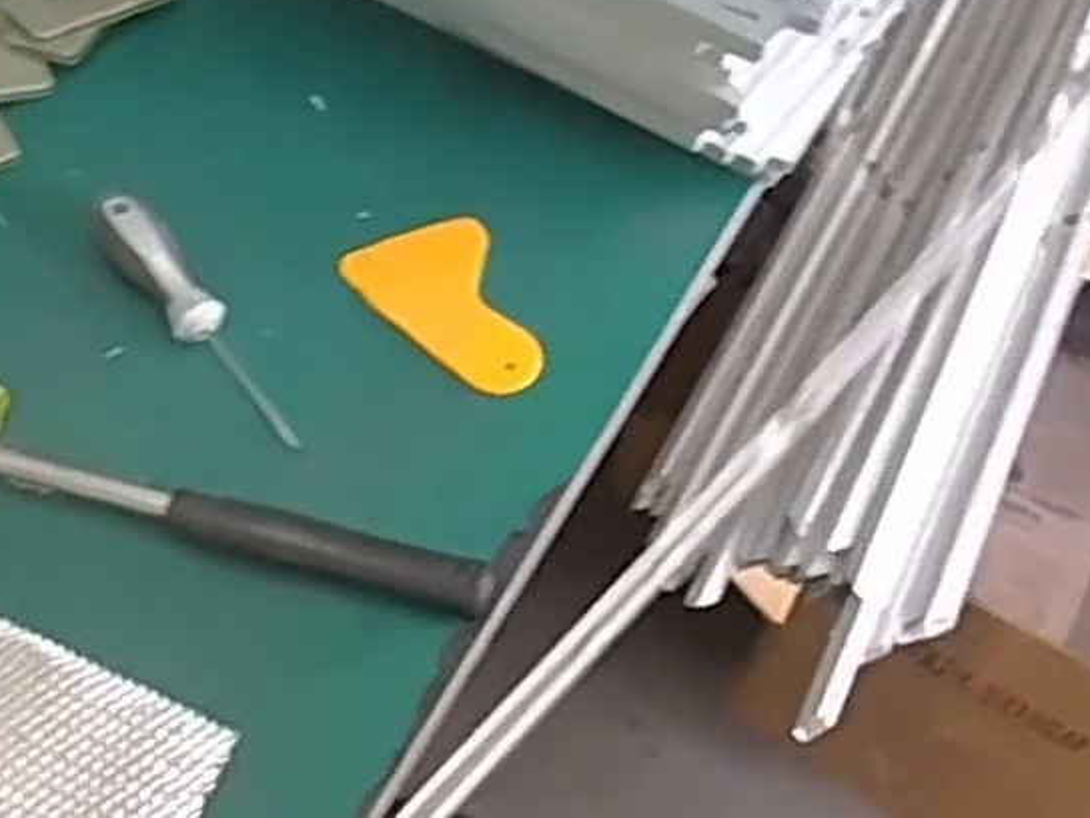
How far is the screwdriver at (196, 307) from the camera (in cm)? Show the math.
Edge pixels: (98, 201), (300, 442)
True span parallel to the image plane: about 14.1 cm
Apparent span = sqrt((300 - 98)^2 + (442 - 201)^2) = 314 px
Focal length: about 1240 px
Distance from the camera = focal length * true span / apparent span = 1240 * 14.1 / 314 = 55.7 cm
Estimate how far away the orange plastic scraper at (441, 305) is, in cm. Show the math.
Edge pixels: (423, 224), (505, 396)
True span parallel to the image plane: about 8.9 cm
Apparent span = sqrt((505 - 423)^2 + (396 - 224)^2) = 191 px
Distance from the camera = focal length * true span / apparent span = 1240 * 8.9 / 191 = 57.8 cm
